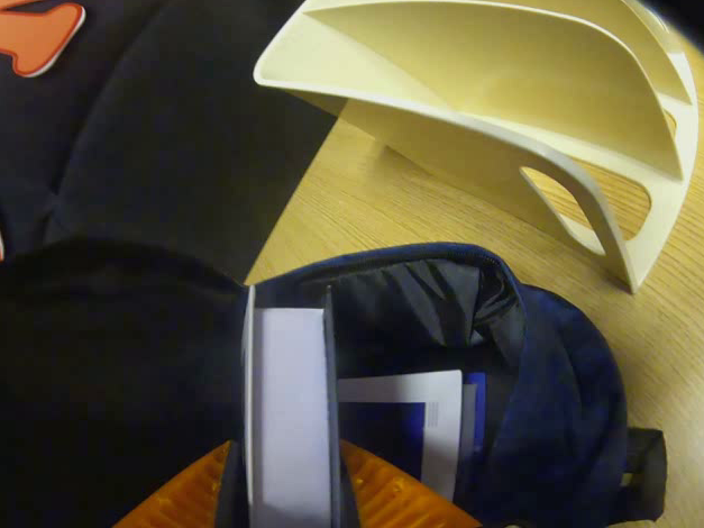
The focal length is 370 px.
<question>the depth at the surface at (258, 404)?</question>
<answer>10.9 centimeters</answer>
<question>the depth at the surface at (408, 184)?</question>
<answer>34.6 centimeters</answer>
<question>the depth at the surface at (181, 214)?</question>
<answer>43.2 centimeters</answer>
<question>the depth at the surface at (428, 506)?</question>
<answer>8.2 centimeters</answer>
